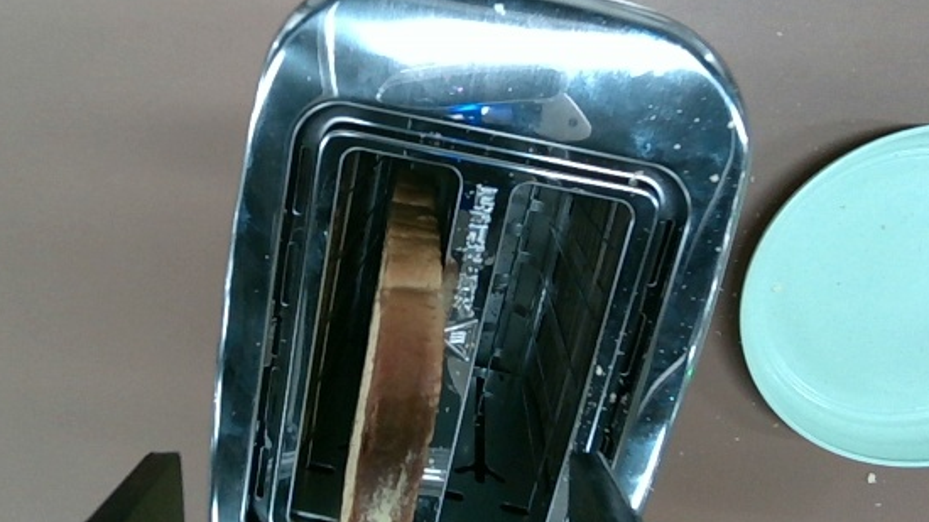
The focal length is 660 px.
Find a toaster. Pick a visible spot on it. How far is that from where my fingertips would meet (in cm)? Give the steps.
Where the fingertips would meet: pixel (378, 465), depth ≈ 16.4 cm
Toaster: pixel (570, 122), depth ≈ 18.6 cm
Ahead = object depth − fingertip depth = 18.6 − 16.4 = 2.2 cm
Right of the fingertips ≈ 5.3 cm
Down from the fingertips ≈ -8.9 cm
Total distance = √(ahead² + right² + down²) = √(2.2² + 5.3² + (-8.9)²) = 10.6 cm
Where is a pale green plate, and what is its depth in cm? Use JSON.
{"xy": [847, 304], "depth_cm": 37.4}
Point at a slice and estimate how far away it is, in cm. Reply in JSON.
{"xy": [404, 355], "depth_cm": 17.0}
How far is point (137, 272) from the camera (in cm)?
41.3
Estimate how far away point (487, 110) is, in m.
0.187
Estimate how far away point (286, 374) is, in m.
0.216
